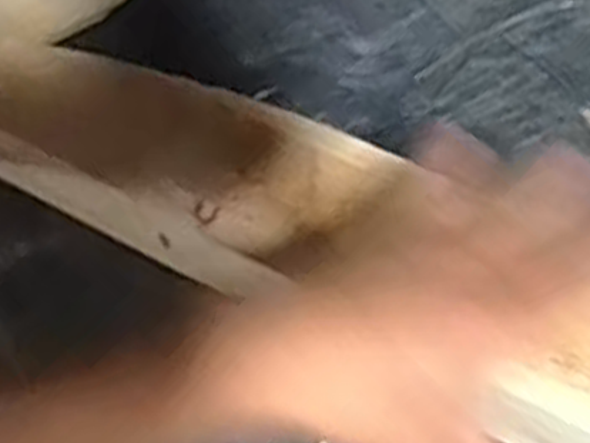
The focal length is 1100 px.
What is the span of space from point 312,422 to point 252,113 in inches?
8.25

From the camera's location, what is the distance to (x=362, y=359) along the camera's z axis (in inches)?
14.07

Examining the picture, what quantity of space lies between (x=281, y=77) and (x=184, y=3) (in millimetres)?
76

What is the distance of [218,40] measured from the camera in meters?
0.632

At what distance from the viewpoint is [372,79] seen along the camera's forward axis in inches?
24.49

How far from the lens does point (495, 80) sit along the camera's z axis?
61.6 cm

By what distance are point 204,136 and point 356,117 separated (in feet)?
0.376

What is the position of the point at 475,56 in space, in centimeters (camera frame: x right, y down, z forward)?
(10.3, -9.4, 62.2)

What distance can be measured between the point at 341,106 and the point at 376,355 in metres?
0.279

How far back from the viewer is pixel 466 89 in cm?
61.4

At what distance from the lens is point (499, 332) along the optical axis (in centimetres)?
36.8

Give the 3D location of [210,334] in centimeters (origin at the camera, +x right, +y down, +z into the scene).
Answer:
(-2.7, 3.6, 35.5)

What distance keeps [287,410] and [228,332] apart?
3.2 centimetres

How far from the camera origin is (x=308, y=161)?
52.1 centimetres

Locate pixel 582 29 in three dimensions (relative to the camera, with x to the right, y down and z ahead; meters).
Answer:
(0.166, -0.112, 0.630)

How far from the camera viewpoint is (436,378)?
362 millimetres

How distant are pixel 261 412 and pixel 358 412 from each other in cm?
3.1

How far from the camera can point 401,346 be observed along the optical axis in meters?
0.360
